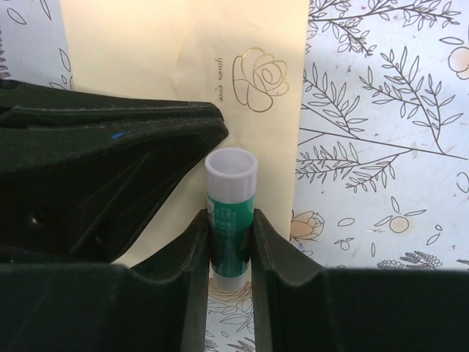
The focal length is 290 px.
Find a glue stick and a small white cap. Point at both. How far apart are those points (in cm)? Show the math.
Glue stick: pixel (231, 166), depth ≈ 10.7 cm
Small white cap: pixel (227, 284), depth ≈ 13.6 cm
Gap in the image plane ≈ 5.4 cm
Depth gap = 13.6 - 10.7 = 2.9 cm
Straight-line distance = √(gap in the image plane² + depth gap²) = √(5.4² + 2.9²) = 6.1 cm
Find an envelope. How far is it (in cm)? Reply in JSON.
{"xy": [230, 54], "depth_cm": 12.7}
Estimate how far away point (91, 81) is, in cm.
14.1
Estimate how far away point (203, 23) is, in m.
0.124
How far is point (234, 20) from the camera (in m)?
0.122
